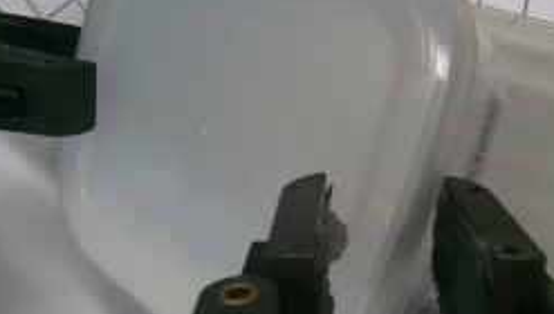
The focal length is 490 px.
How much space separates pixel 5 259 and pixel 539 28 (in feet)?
0.914

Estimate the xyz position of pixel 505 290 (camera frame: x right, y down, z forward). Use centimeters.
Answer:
(3.3, 1.9, 6.6)

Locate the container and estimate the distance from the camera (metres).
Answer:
[259, 111], 0.124 metres

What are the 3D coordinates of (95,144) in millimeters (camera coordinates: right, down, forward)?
(-63, -4, 182)

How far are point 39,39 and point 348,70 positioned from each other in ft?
0.384

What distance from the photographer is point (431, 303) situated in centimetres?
17.0

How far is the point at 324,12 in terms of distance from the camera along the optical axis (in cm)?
10.8

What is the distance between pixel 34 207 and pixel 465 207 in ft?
0.793

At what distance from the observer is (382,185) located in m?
0.093

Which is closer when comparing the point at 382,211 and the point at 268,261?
the point at 268,261

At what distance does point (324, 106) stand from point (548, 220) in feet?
0.349

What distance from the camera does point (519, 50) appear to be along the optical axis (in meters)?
0.217

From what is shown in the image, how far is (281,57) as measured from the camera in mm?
118

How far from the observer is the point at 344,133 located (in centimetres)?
10.0

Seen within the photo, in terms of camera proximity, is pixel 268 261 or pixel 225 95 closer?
pixel 268 261

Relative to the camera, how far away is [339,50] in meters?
0.103

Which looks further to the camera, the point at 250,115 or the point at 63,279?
the point at 63,279

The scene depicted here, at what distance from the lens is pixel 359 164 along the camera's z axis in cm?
9.7
